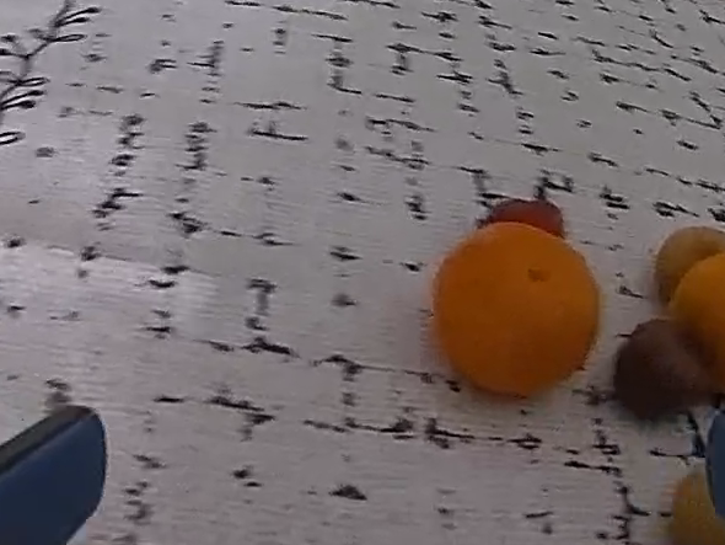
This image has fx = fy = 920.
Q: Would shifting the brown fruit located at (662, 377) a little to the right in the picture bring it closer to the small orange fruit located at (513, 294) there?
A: no
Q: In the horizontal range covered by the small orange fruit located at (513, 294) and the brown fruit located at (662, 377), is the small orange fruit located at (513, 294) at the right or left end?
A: left
